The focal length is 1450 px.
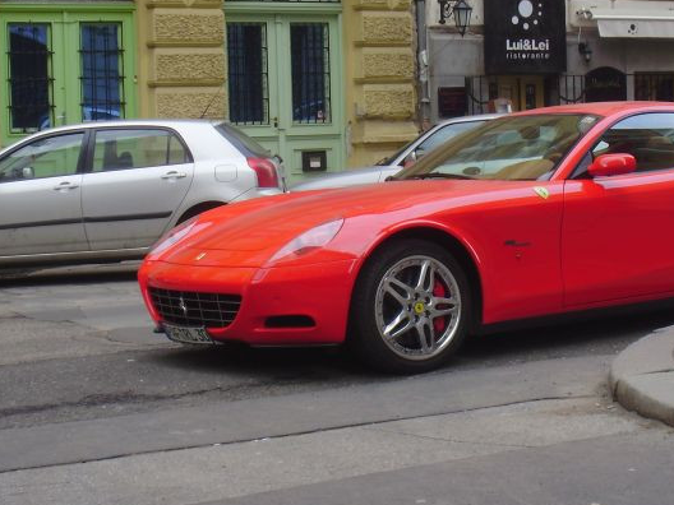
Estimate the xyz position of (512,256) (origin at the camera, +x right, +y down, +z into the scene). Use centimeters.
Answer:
(95, 2, 782)

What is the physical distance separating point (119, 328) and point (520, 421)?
13.3 ft

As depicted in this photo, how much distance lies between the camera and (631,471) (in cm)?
541

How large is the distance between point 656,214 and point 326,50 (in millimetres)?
13731

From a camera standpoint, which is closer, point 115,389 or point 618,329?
point 115,389

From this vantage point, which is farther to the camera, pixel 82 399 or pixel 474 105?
pixel 474 105

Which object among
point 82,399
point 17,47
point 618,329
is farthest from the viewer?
point 17,47

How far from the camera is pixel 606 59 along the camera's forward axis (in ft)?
75.8

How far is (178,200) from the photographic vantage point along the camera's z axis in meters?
13.7

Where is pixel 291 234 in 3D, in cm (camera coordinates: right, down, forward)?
(-23, -10, 749)

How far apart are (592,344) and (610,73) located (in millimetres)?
15448

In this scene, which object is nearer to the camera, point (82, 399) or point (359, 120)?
point (82, 399)

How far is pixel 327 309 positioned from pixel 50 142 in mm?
6951

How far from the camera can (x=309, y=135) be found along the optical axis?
21.6 m

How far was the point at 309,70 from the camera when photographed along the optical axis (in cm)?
2158

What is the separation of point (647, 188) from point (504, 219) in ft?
3.62

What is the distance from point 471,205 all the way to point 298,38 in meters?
14.1

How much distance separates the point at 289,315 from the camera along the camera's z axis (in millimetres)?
7331

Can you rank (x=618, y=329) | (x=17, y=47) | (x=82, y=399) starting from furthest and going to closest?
1. (x=17, y=47)
2. (x=618, y=329)
3. (x=82, y=399)

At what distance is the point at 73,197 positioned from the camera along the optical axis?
44.0ft

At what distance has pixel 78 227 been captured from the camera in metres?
13.4

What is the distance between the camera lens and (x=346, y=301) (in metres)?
7.34

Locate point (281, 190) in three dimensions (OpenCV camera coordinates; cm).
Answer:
(-54, -60, 1406)
